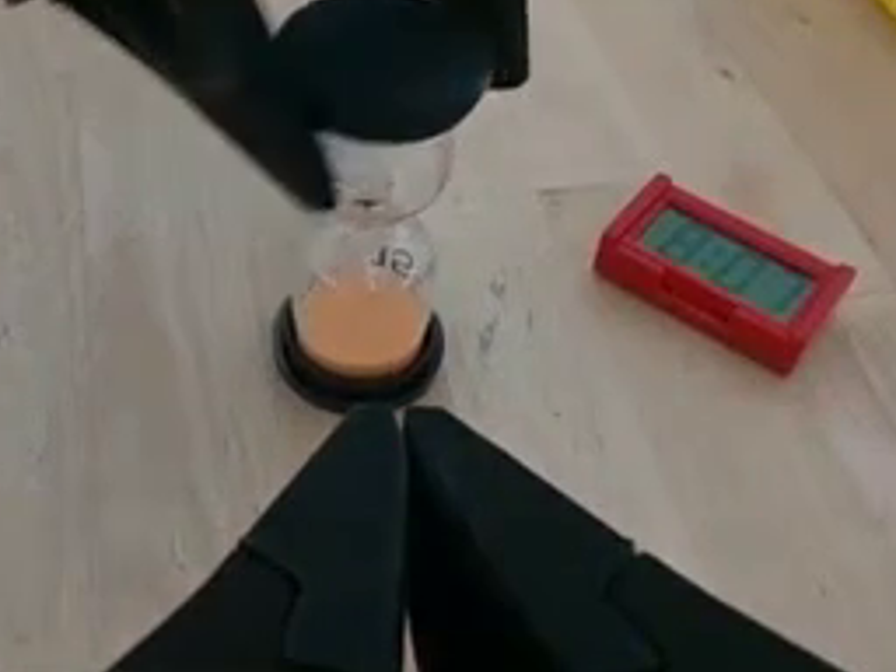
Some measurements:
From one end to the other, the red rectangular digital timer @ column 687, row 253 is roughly 0.062 metres.
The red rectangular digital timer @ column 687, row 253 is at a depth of 0.326 metres.
